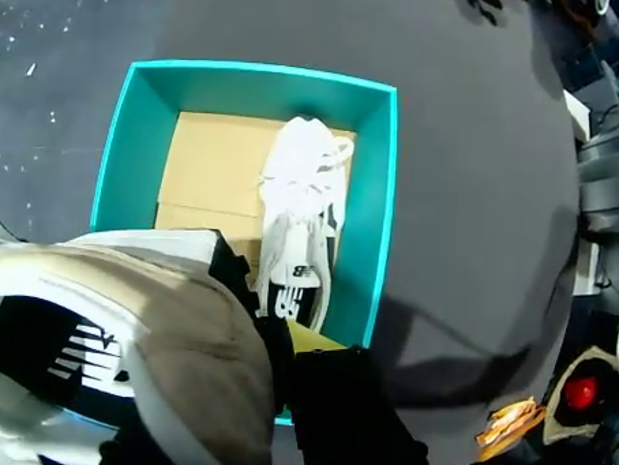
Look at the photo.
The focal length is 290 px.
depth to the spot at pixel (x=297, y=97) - 31.8 centimeters.
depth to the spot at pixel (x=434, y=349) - 42.2 centimeters.
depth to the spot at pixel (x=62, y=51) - 34.5 centimeters.
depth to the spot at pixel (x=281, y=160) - 32.1 centimeters.
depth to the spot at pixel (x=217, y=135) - 38.3 centimeters.
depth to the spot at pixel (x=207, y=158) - 38.1 centimeters.
